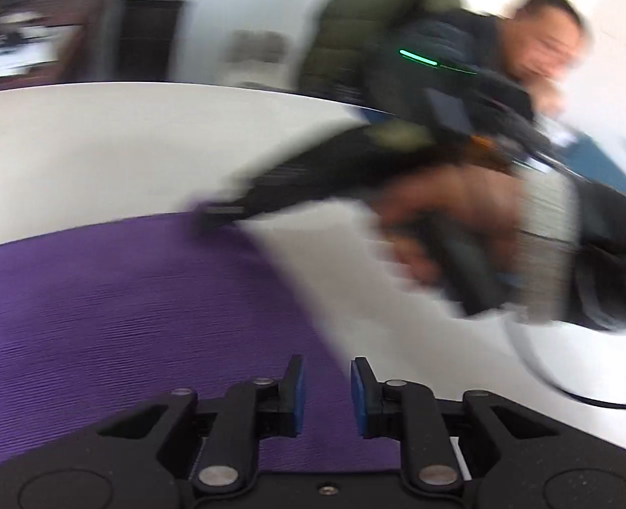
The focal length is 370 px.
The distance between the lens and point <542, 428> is 2.7 inches.
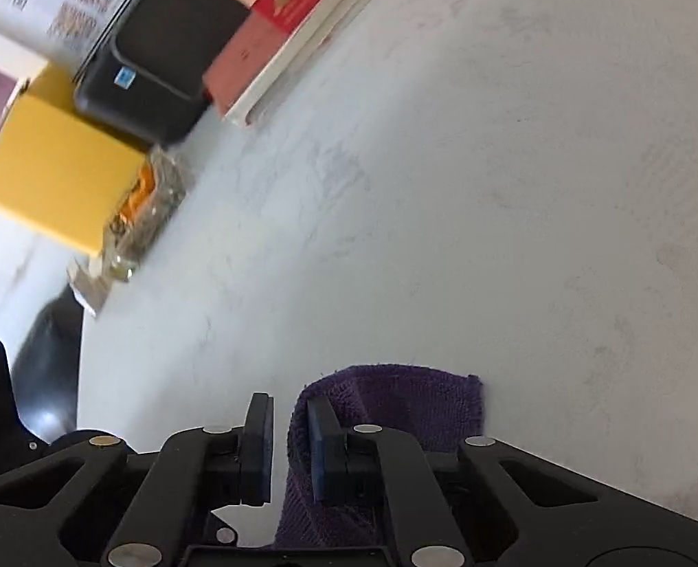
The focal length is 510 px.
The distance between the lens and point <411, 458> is 3.5 inches.
